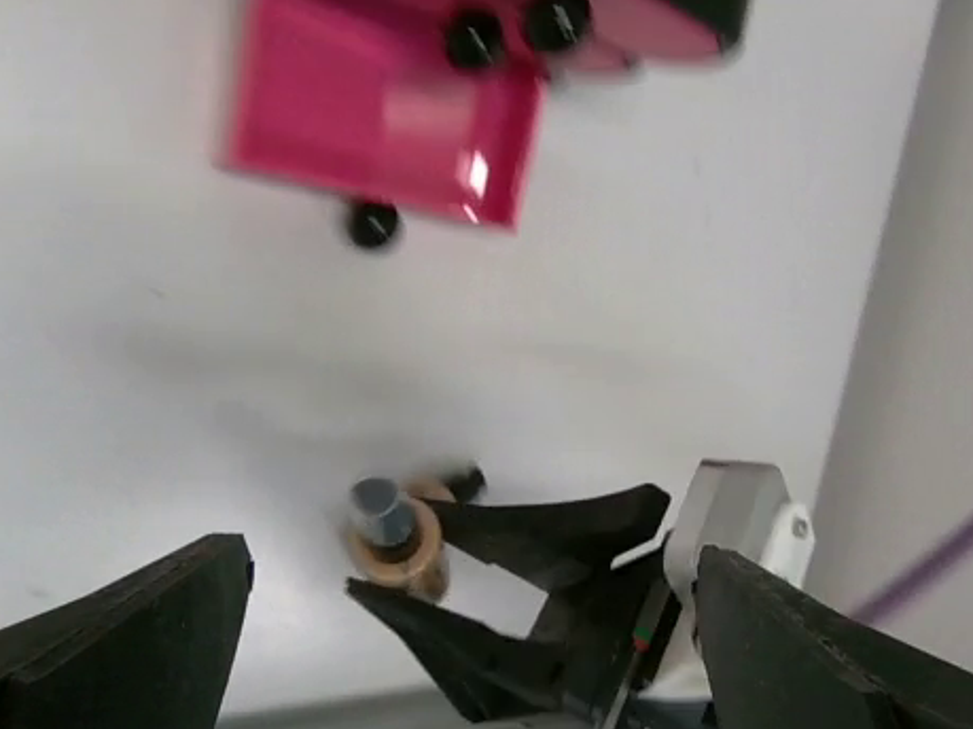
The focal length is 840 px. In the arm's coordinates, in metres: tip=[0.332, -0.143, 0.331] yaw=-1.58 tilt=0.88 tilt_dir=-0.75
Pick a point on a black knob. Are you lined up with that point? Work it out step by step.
Black knob: pixel (558, 18)
Where the gripper would land, going straight down: (58, 353)
Error right in the image: about 0.161 m
Error up in the image: about 0.136 m
Image right, in the arm's axes = (cos(yaw), sin(yaw)) = (cos(-1.58), sin(-1.58)) = (-0.009, -1.000)
Image up, in the arm's axes = (-sin(yaw), cos(yaw)) = (1.000, -0.009)
Move = error right * image right + error up * image up = 0.161 * (-0.009, -1.000) + 0.136 * (1.000, -0.009) = (0.135, -0.162) m
Target = tip + move = (0.332, -0.143) + (0.135, -0.162) = (0.467, -0.305) m
Length of the move = sqrt(0.135^2 + (-0.162)^2) = 0.211 m
Lined up (within 0.02 m)? 0.211 >= 0.02, so no
